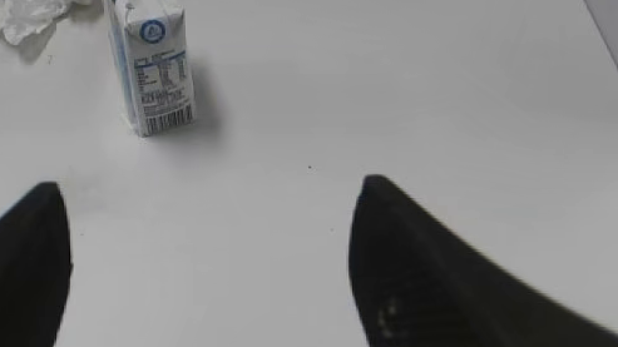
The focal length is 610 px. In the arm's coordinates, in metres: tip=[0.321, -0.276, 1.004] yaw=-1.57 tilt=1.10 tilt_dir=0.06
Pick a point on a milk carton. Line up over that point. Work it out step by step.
Milk carton: pixel (144, 41)
Spot straight below the gripper: below the picture
Offset right in the picture: about -0.048 m
Offset up in the picture: about 0.177 m
Picture right, in the arm's axes = (cos(yaw), sin(yaw)) = (cos(-1.57), sin(-1.57)) = (0.001, -1.000)
Picture up, in the arm's axes = (-sin(yaw), cos(yaw)) = (1.000, 0.001)
Move = offset right * picture right + offset up * picture up = -0.048 * (0.001, -1.000) + 0.177 * (1.000, 0.001) = (0.177, 0.048) m
Target = tip + move = (0.321, -0.276) + (0.177, 0.048) = (0.498, -0.228) m
Length of the move = sqrt(0.177^2 + 0.048^2) = 0.183 m
Lined up already (within 0.02 m)? 0.183 >= 0.02, so no
